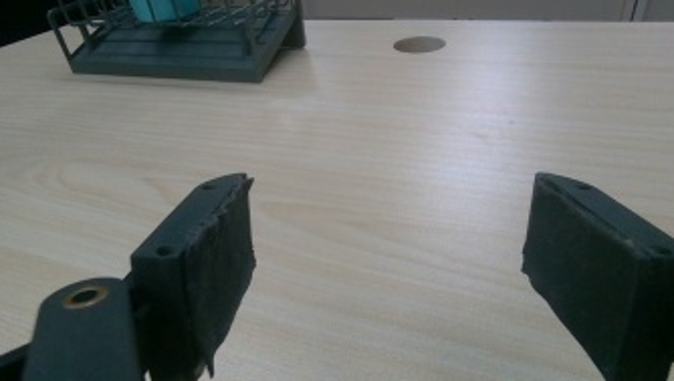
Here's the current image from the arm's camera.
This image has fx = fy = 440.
Which is at less depth: the spot at pixel (x=612, y=236) or the spot at pixel (x=43, y=105)? -> the spot at pixel (x=612, y=236)
Which is at less depth: the spot at pixel (x=537, y=19) or the spot at pixel (x=404, y=265)? -> the spot at pixel (x=404, y=265)
Which is at less depth: the spot at pixel (x=592, y=146) or the spot at pixel (x=491, y=263)? -> the spot at pixel (x=491, y=263)
